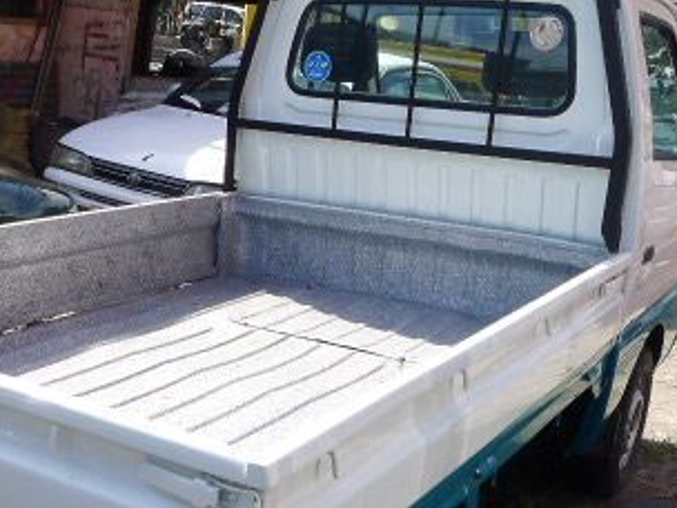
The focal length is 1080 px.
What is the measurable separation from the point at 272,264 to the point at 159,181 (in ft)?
8.03

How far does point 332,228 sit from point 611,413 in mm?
1289

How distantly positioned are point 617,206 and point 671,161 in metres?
0.80

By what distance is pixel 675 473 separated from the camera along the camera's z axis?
205 inches

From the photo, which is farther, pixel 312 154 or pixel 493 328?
pixel 312 154

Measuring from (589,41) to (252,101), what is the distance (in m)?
1.32

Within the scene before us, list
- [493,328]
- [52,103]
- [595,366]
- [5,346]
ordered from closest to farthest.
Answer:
[493,328]
[5,346]
[595,366]
[52,103]

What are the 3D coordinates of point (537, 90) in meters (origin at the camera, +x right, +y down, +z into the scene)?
(0.69, -0.57, 4.00)

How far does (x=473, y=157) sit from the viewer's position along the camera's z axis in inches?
159

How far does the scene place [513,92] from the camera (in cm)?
403

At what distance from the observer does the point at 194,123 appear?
7.50 metres

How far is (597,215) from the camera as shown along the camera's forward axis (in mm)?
3876

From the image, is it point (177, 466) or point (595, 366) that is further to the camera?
point (595, 366)

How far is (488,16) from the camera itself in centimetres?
405

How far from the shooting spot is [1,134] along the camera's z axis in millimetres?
9650

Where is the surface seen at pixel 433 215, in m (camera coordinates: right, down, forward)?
(0.35, -0.14, 4.16)

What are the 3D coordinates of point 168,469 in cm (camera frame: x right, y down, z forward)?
(-29, 36, 179)

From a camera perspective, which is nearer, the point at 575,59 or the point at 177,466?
the point at 177,466

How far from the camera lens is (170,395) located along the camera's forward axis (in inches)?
113

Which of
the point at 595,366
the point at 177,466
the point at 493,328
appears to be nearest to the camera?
the point at 177,466

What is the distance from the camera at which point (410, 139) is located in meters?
4.12

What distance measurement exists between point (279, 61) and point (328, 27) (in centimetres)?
24

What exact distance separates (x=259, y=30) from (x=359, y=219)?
881 millimetres
